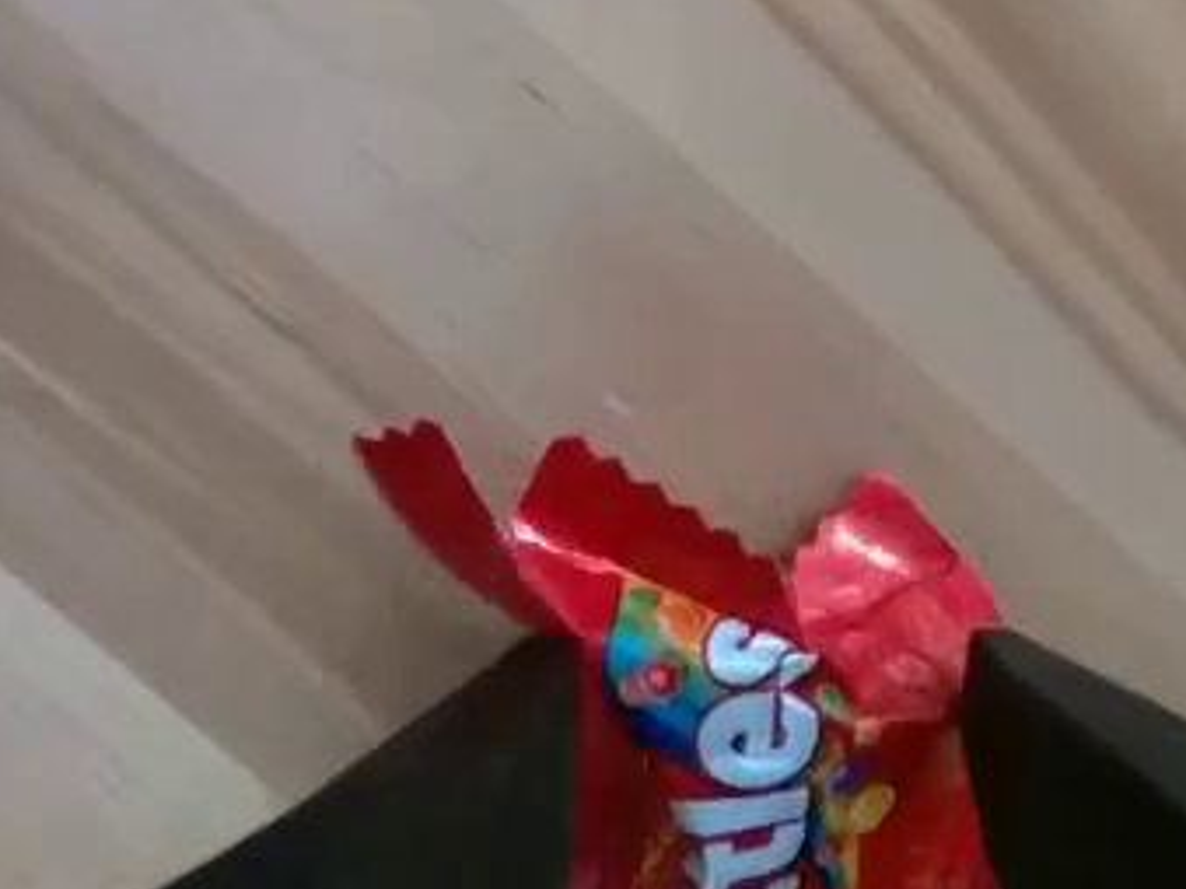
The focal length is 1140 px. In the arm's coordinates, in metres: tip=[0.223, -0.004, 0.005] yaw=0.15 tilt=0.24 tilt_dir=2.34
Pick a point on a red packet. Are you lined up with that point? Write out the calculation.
Red packet: at (729, 796)
Where the gripper would land: (789, 675)
Offset right in the picture: about -0.005 m
Offset up in the picture: about -0.007 m
Picture right, in the arm's axes = (cos(yaw), sin(yaw)) = (cos(0.15), sin(0.15)) = (0.989, 0.149)
Picture up, in the arm's axes = (-sin(yaw), cos(yaw)) = (-0.149, 0.989)
Move = offset right * picture right + offset up * picture up = -0.005 * (0.989, 0.149) + (-0.007) * (-0.149, 0.989) = (-0.004, -0.008) m
New position = tip + move = (0.223, -0.004) + (-0.004, -0.008) = (0.219, -0.012) m
Distance to move = sqrt((-0.004)^2 + (-0.008)^2) = 0.009 m
Lined up (within 0.02 m)? 0.009 < 0.02, so yes
